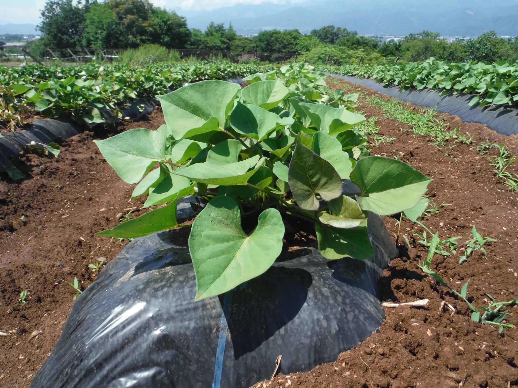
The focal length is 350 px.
Of the sweet potato plant at column 259, row 172 and the weed seedling at column 475, row 244, nearest the camera position is the sweet potato plant.
The wood stick at column 406, row 303 sits 546mm from the camera.
The z-distance from the camera to the large green leaf at column 231, row 246 is 438mm.
The point at column 354, row 295 has a depth from the camera of 519mm.
From the viewpoint of this photo, the point at column 185, row 285 is 498mm away.
The segment joining the sweet potato plant at column 259, row 172 and the weed seedling at column 475, row 244 has a length of 527mm.
The large green leaf at column 231, row 246 lies at a distance from the wood stick at column 406, row 303 of about 307mm.
The estimated distance from the point at column 109, row 148 to the point at column 344, row 168 is 358mm.
